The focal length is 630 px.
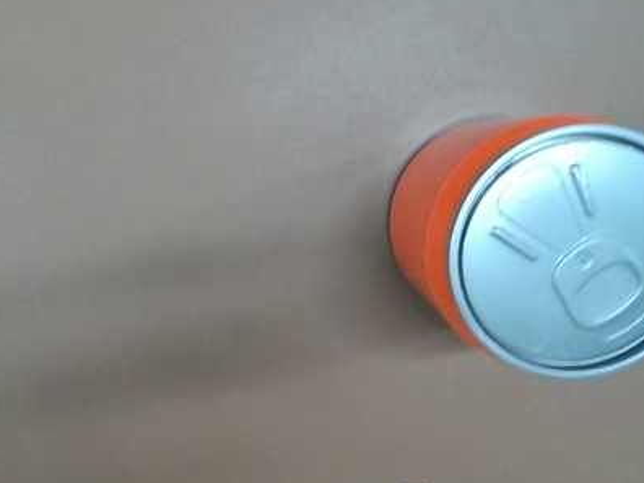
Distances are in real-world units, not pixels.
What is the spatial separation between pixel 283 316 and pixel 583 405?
316mm

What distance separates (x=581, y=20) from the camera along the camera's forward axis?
0.60 meters

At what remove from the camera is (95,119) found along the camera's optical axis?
0.59m

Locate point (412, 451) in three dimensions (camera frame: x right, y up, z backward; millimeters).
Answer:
(93, -219, -659)

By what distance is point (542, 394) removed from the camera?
653 mm

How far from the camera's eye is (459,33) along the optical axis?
0.59 metres

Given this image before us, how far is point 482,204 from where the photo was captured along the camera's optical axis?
415 millimetres

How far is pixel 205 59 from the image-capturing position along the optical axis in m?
0.59

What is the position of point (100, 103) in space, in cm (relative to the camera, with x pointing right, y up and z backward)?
(-21.2, 13.2, -58.8)

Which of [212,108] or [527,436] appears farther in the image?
[527,436]

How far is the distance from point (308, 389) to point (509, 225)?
0.31m

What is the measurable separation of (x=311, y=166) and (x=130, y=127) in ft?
0.58

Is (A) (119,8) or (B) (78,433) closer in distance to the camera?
(A) (119,8)

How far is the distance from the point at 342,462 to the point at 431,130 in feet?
1.15

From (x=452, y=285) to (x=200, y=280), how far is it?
0.28 meters

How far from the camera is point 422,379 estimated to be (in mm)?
646

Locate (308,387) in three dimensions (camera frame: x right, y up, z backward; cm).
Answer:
(-1.5, -15.0, -64.3)

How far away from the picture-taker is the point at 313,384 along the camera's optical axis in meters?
0.64

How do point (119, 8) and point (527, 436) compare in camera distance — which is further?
point (527, 436)

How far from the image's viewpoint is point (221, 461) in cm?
65.3

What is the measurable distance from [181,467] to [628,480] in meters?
0.47
